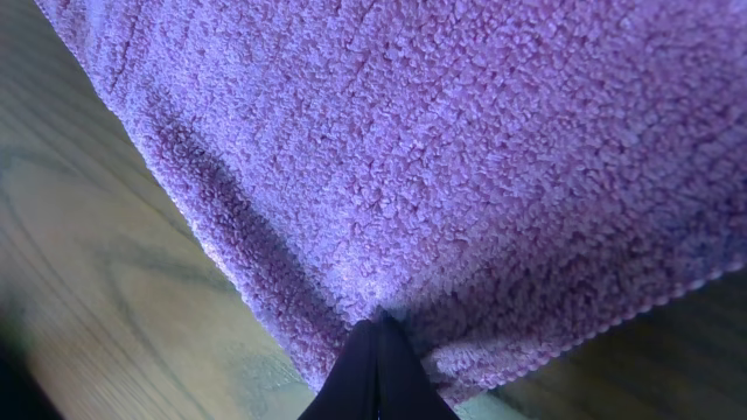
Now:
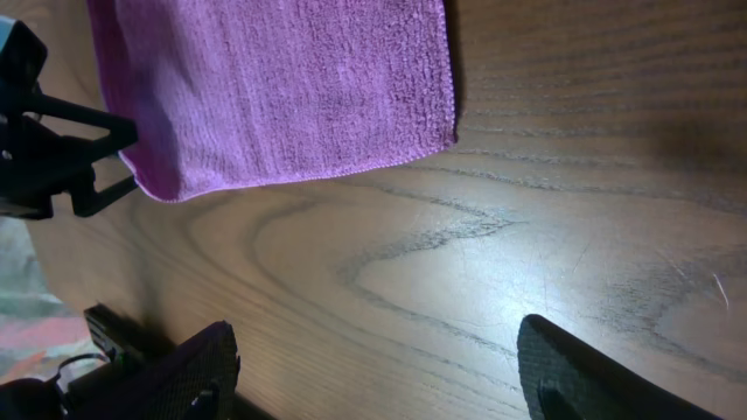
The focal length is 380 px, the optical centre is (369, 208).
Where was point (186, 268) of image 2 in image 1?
[85, 315]
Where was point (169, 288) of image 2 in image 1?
[43, 319]
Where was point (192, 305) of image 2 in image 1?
[83, 368]
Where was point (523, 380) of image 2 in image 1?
on the gripper
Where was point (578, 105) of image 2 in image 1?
out of view
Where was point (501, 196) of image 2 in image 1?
out of view
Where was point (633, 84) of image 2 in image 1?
out of view
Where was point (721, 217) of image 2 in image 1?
out of view
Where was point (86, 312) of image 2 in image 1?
out of view
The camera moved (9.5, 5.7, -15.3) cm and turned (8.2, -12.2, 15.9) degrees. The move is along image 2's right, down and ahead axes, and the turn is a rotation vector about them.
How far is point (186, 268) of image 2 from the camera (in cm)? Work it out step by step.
Same point in image 1: (85, 315)
Lens distortion: small
With the camera's turn undone = (85, 315) rotated by (-8.2, 12.2, -15.9) degrees = (225, 420)
Disparity in y = 420 - 268 = 152 px
Pixels from centre = 420 - 208 = 212 px
Depth = (focal length * move down - pixels from centre * move ahead) / disparity = (380 * 5.7 - 212 * (-15.3)) / 152 = (2166 - (-3243.6)) / 152 = 5409.6 / 152 = 35.6 cm
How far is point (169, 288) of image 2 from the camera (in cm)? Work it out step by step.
Same point in image 1: (43, 319)
Lens distortion: small
With the camera's turn undone = (43, 319) rotated by (-8.2, 12.2, -15.9) degrees = (192, 431)
Disparity in y = 431 - 288 = 143 px
Pixels from centre = 431 - 208 = 223 px
Depth = (focal length * move down - pixels from centre * move ahead) / disparity = (380 * 5.7 - 223 * (-15.3)) / 143 = (2166 - (-3411.9)) / 143 = 5577.9 / 143 = 39.0 cm
